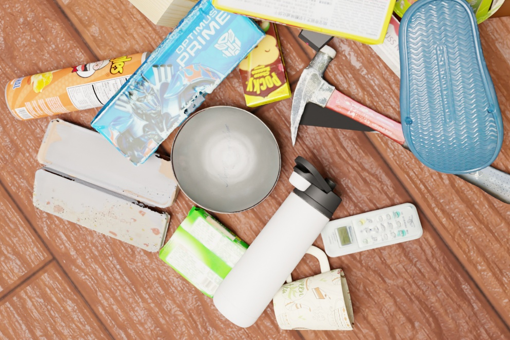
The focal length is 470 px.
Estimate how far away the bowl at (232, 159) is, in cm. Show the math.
Edge pixels: (170, 159), (281, 159)
Real size parallel to the image plane ≈ 15.5 cm
Apparent size = 281 − 170 = 111 px
Distance from the camera = focal length × real size ÷ apparent size = 470 × 15.5 ÷ 111 = 65.6 cm
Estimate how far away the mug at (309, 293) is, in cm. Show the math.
Edge pixels: (313, 246), (313, 330)
Real size parallel to the image plane ≈ 11.8 cm
Apparent size = 330 − 246 = 84 px
Distance from the camera = focal length × real size ÷ apparent size = 470 × 11.8 ÷ 84 = 66.0 cm
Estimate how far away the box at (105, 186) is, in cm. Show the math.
Edge pixels: (38, 152), (172, 203)
Real size parallel to the image plane ≈ 21.5 cm
Apparent size = √((172 − 38)² + (203 − 152)²) = 143 px
Distance from the camera = focal length × real size ÷ apparent size = 470 × 21.5 ÷ 143 = 70.7 cm
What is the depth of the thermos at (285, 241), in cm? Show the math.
Edge pixels: (320, 174), (231, 322)
Real size parallel to the image plane ≈ 23.4 cm
Apparent size = √((320 − 231)² + (322 − 174)²) = 173 px
Distance from the camera = focal length × real size ÷ apparent size = 470 × 23.4 ÷ 173 = 63.6 cm
